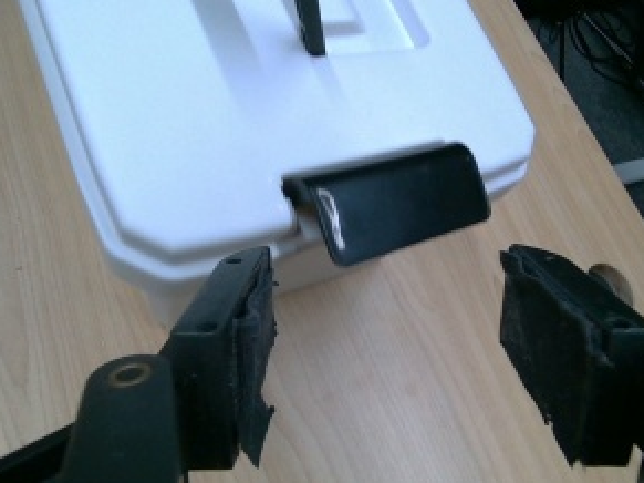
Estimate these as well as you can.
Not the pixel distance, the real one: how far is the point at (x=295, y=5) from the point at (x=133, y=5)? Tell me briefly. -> About 2.2in.
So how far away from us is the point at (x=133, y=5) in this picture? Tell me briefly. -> 6.6in.
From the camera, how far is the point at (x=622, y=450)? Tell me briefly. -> Somewhere near 2.8in.
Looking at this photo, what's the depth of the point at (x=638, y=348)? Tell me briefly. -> Estimated at 2.6in.
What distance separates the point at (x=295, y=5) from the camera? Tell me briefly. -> Looks like 6.7in.
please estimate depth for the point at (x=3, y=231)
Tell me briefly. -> I'd estimate 10.4in.
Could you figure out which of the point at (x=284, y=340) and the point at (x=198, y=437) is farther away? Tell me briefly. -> It would be the point at (x=284, y=340).
